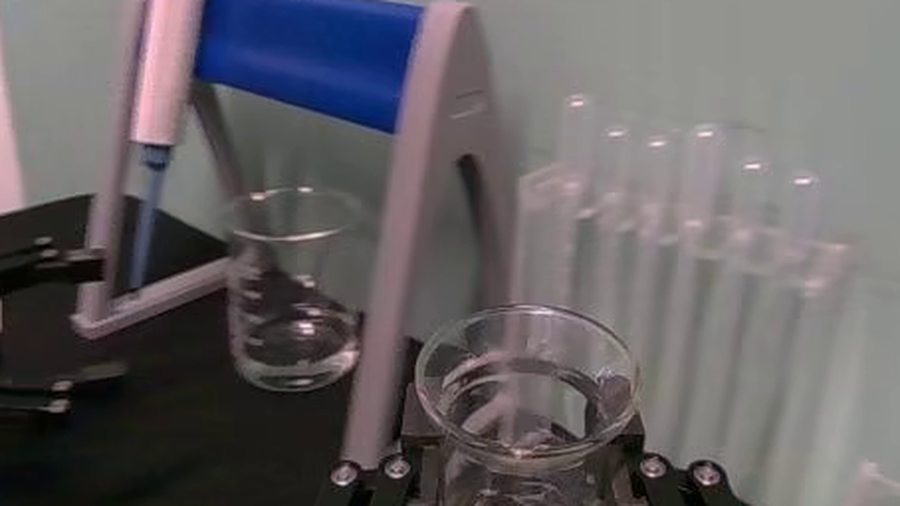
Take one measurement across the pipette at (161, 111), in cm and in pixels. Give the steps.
Physical size ≈ 2.9 cm
Opposite edges: (135, 107), (182, 115)
Size in the image = sqrt((182 - 135)^2 + (115 - 107)^2) = 48 px
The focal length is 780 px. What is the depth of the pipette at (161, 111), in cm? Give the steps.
Distance from the camera = focal length * physical size / size in the image = 780 * 2.9 / 48 = 47.1 cm
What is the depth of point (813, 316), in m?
0.392
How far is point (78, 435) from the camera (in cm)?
47.3
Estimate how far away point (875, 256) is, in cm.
37.4
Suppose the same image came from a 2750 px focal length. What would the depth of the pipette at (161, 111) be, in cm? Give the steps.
Distance from the camera = focal length * physical size / size in the image = 2750 * 2.9 / 48 = 166.1 cm
